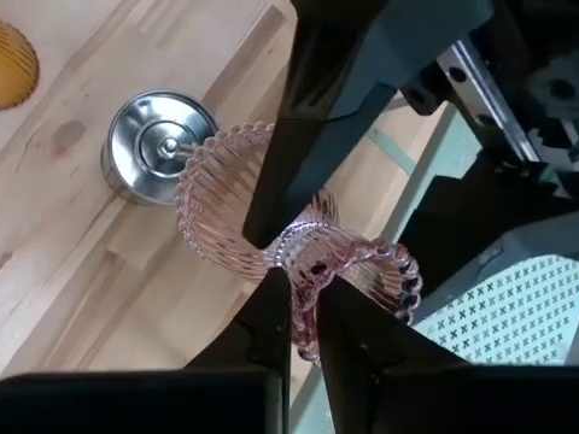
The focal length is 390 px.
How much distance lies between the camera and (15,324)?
287 mm

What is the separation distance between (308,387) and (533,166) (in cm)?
17.2

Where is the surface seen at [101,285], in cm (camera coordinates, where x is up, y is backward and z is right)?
(-5.7, -31.6, -15.6)

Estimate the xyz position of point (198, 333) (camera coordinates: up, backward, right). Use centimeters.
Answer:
(-10.7, -35.6, -8.4)

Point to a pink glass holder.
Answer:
(238, 206)

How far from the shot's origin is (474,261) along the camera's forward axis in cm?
12.7

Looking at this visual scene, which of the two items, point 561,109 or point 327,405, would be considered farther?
point 327,405

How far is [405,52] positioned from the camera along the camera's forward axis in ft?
0.308

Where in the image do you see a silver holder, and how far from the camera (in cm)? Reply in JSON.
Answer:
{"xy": [157, 142], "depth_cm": 24.8}

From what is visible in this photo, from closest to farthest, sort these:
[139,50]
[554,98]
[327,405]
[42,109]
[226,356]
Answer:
1. [226,356]
2. [554,98]
3. [327,405]
4. [42,109]
5. [139,50]

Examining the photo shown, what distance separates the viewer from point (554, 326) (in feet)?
1.148

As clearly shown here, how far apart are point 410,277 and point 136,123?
200 mm

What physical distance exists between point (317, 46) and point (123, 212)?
0.864 feet

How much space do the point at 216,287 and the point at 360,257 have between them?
28.1cm

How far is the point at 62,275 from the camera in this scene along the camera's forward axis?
0.302 meters

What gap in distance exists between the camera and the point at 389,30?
9.0 centimetres

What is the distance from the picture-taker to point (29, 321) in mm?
292

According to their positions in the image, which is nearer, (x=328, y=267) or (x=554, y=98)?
(x=328, y=267)

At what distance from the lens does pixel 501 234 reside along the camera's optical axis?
12.8 cm
